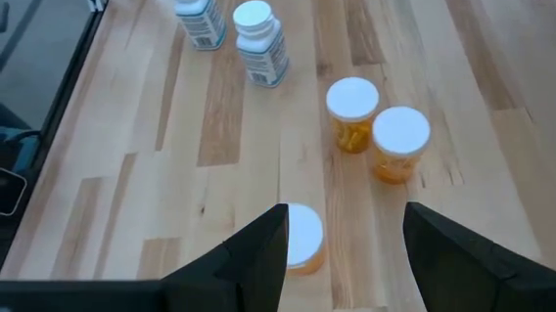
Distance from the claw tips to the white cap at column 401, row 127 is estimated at 16 cm.
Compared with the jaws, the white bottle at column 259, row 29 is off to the left.
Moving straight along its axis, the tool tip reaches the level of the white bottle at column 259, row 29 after 25 cm.
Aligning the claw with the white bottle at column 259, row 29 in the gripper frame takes 7 cm to the left and 7 cm up.
